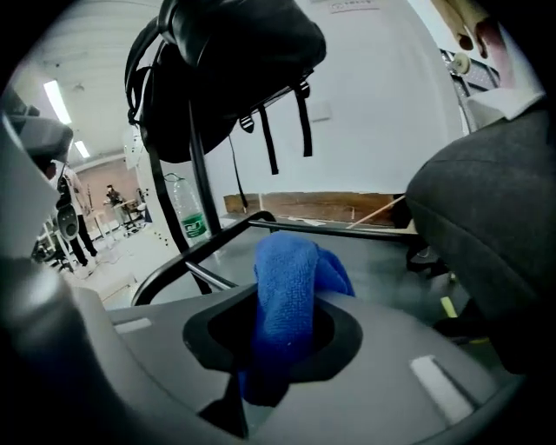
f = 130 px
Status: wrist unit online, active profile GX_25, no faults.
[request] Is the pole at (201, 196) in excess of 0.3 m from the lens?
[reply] no
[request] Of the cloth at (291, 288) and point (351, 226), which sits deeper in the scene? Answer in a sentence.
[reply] Point (351, 226) is the farther one.
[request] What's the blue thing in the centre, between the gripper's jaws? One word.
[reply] Cloth
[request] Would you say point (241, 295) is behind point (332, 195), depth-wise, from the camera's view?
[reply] no
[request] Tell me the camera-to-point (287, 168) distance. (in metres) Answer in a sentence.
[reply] It's about 0.666 m away.
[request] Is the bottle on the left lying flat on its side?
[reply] No, the bottle on the left is standing upright.
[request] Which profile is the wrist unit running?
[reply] The wrist unit is running profile GX_25.
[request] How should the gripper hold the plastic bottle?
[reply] Gently around the middle, without crushing it.
